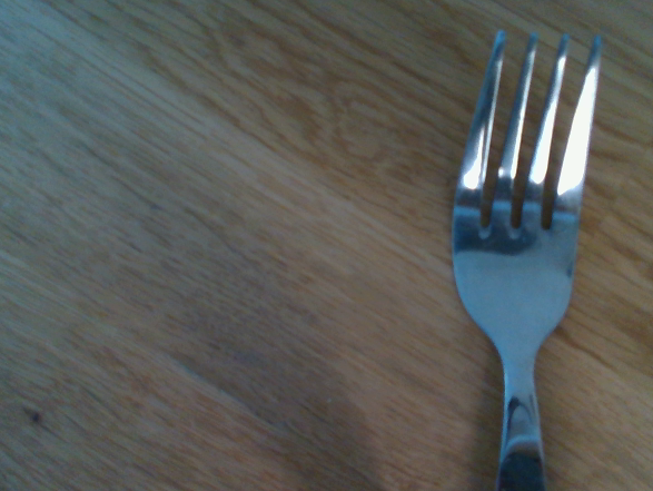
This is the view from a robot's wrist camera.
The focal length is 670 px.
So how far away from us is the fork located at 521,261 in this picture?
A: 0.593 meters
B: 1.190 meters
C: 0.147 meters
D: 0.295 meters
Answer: C
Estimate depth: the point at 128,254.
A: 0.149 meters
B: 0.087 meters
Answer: A
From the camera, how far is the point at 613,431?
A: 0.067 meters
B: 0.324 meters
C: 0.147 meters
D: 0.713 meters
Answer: C
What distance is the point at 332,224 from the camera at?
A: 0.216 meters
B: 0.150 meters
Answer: B
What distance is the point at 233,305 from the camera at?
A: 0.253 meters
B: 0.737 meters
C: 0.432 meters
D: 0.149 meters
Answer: D
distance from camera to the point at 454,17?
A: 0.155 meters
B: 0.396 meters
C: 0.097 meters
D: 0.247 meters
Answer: A
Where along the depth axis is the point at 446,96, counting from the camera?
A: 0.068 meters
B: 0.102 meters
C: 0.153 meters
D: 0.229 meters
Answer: C
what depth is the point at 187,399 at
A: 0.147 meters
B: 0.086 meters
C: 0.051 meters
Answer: A
